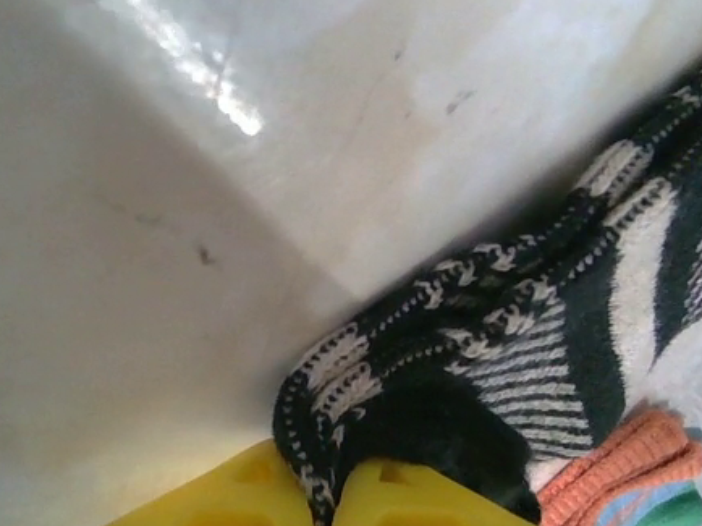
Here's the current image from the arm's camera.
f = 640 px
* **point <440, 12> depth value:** 2 inches
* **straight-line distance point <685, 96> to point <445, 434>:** 2 inches
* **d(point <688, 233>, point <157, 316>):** 3 inches
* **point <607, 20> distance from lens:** 3 inches
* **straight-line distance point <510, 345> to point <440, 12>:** 2 inches
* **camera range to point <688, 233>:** 4 inches
